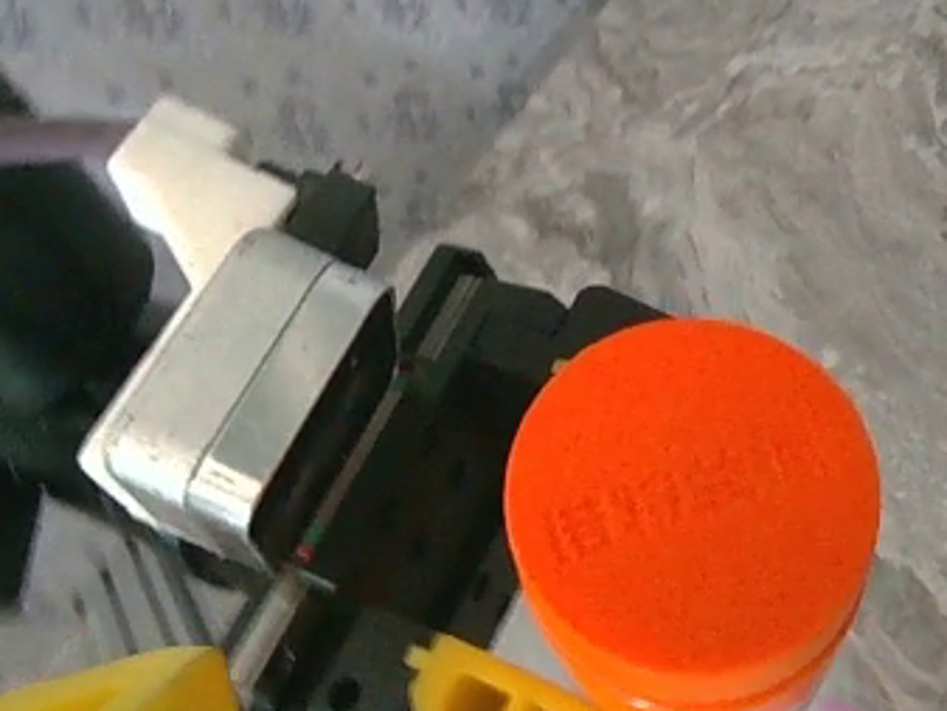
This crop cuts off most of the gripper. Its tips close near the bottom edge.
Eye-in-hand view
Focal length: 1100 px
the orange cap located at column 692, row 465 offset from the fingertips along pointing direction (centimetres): 5.1
